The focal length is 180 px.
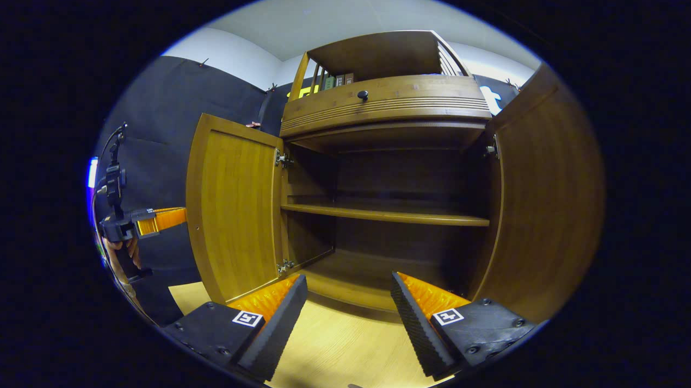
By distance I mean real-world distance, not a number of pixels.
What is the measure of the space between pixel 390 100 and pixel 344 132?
14.3 cm

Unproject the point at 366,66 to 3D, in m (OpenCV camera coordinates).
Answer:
(0.105, -0.727, 0.646)

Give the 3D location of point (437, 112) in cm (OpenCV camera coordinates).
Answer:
(18.8, -19.3, 28.7)

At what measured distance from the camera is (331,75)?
0.74 m

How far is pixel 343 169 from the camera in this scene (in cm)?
70.2

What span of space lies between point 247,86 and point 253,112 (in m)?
0.29

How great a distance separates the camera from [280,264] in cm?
46.0

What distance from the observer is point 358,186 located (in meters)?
0.67

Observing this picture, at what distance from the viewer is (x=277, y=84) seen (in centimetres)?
114.1

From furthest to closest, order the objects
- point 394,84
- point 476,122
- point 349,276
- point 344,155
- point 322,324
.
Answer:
point 344,155, point 349,276, point 322,324, point 394,84, point 476,122

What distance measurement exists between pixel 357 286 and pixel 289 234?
0.28 meters

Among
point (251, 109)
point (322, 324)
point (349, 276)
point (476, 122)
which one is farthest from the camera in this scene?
point (251, 109)

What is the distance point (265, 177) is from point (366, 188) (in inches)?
14.69

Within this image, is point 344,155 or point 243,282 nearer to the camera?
point 243,282

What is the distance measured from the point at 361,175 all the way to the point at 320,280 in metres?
0.45

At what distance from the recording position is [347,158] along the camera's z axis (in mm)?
697

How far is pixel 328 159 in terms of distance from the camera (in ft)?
2.22

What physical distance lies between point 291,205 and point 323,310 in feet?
1.35

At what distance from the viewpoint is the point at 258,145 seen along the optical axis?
39.7 centimetres

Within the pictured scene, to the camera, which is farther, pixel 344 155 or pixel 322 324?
pixel 344 155

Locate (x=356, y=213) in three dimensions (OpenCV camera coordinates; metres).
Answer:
(0.024, 0.049, 0.376)

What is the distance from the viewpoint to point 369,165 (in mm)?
656
